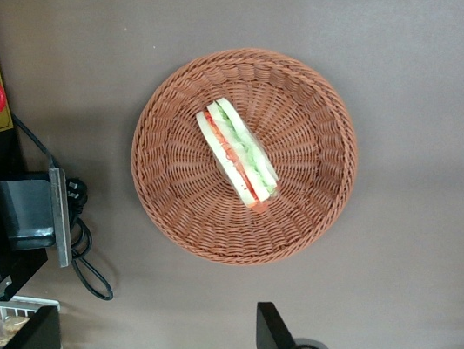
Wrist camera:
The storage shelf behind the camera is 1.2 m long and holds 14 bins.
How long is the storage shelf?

The storage shelf is 1.2 m long.

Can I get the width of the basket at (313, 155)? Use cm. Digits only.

29.0

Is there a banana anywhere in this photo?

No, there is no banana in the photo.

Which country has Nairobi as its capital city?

Nairobi is the capital of Kenya.

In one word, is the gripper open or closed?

Open

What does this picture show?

It shows a round woven container with a sandwich in it on a plain grey surface, with a black cable and some equipment at the left edge.

